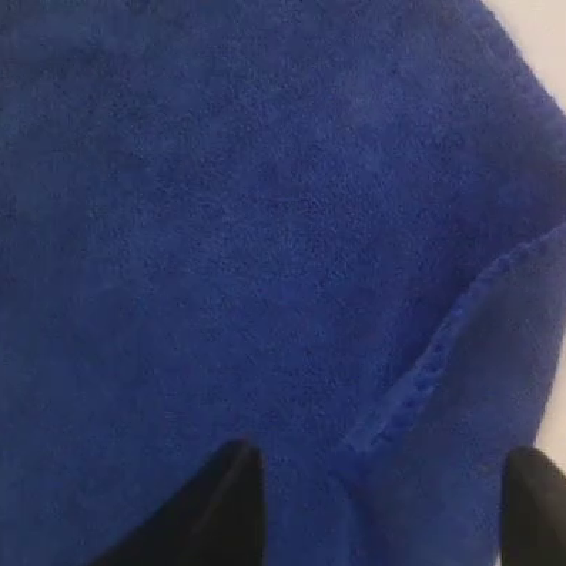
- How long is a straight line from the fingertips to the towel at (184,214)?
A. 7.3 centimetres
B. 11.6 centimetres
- B
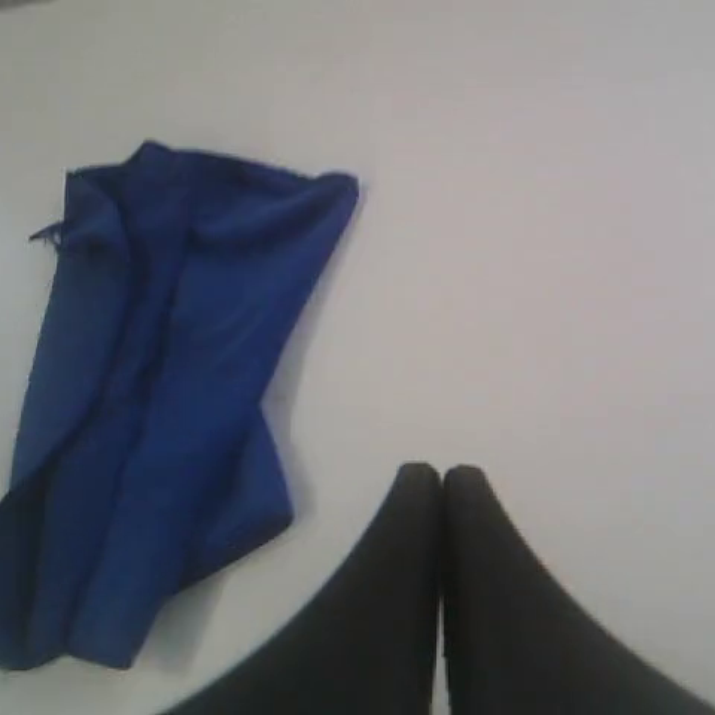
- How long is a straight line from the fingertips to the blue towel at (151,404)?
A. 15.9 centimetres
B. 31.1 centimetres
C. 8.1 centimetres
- B
